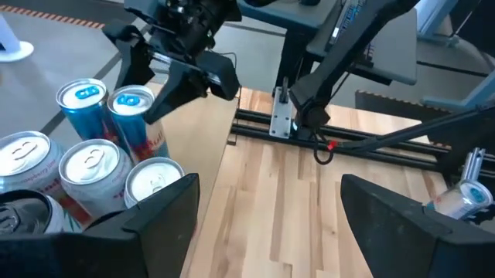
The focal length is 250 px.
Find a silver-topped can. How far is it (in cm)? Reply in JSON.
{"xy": [158, 171], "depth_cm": 24.6}
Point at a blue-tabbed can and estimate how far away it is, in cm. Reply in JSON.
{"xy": [81, 96], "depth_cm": 28.0}
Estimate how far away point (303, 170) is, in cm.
58.5
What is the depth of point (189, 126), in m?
0.441
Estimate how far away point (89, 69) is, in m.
2.021
